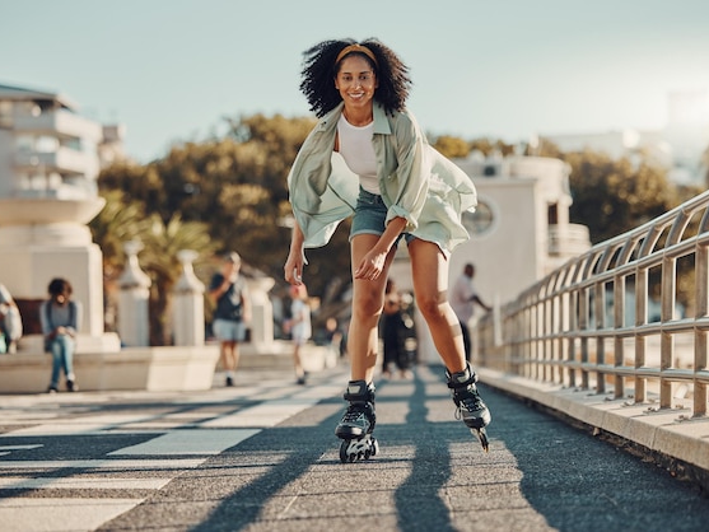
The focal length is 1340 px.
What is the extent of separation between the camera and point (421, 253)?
6072 mm

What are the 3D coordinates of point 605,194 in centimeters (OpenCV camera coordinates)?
(1309, -376, 7007)

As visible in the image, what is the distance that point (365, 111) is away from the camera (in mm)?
6035

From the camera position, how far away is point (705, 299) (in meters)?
5.61

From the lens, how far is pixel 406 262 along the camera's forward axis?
5926 centimetres

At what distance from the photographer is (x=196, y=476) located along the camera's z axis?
560 centimetres

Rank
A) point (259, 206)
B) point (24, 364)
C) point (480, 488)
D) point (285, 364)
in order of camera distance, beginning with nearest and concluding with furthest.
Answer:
point (480, 488) → point (24, 364) → point (285, 364) → point (259, 206)

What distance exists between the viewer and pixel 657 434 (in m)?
5.45

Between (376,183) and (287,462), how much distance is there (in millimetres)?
1333

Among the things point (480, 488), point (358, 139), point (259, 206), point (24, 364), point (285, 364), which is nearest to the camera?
point (480, 488)

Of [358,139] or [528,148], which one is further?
[528,148]

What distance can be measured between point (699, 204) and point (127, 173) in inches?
2040

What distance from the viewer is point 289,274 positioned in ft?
20.3

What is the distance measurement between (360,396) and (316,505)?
1512 millimetres

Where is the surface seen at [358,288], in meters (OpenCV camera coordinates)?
(0.02, 0.10, 5.94)

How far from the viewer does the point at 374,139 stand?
5.95 metres

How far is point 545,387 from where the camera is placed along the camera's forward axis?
10729mm

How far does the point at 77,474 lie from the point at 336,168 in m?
1.84

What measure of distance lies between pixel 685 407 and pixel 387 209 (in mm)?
1767

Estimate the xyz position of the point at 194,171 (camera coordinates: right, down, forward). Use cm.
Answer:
(-655, -388, 5500)

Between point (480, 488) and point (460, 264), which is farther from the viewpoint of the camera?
point (460, 264)

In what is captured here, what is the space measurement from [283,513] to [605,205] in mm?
66877

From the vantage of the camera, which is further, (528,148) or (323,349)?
(528,148)
